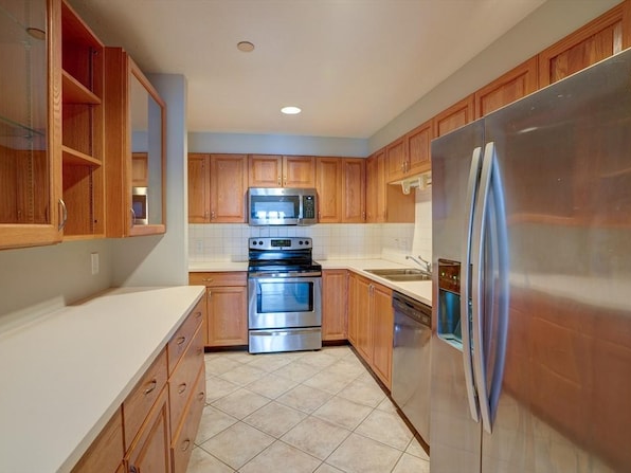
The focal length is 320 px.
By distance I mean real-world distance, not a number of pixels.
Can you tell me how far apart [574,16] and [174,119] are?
223 centimetres

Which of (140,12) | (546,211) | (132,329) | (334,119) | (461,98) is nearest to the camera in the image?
(546,211)

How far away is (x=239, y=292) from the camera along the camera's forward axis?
10.6ft

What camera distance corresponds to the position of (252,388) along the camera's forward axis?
100 inches

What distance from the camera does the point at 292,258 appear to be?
3648 millimetres

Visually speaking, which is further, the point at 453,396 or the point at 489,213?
the point at 453,396

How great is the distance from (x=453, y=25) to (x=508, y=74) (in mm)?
375

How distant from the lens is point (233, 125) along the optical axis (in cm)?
327

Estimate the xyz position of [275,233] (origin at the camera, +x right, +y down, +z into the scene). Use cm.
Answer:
(-47, -4, 374)

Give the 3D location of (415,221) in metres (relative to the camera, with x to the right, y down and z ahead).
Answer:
(1.00, -0.15, 3.17)

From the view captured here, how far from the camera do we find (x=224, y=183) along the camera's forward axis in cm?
350

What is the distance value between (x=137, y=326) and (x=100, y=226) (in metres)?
0.55

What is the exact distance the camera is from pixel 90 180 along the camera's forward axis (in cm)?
152

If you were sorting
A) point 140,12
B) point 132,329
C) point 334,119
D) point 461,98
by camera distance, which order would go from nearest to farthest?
point 132,329, point 140,12, point 461,98, point 334,119

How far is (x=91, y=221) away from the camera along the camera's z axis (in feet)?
4.93

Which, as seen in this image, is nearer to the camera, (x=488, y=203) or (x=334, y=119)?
(x=488, y=203)

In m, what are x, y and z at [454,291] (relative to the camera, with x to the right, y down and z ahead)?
(0.58, 0.23, 1.33)

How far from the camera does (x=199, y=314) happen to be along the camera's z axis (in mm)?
2029

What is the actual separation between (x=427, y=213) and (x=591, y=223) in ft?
7.21

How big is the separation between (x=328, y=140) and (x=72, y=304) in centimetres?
295

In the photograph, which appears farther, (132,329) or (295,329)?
(295,329)

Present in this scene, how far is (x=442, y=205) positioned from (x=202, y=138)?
9.69 feet

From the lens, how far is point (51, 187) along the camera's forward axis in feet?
3.47
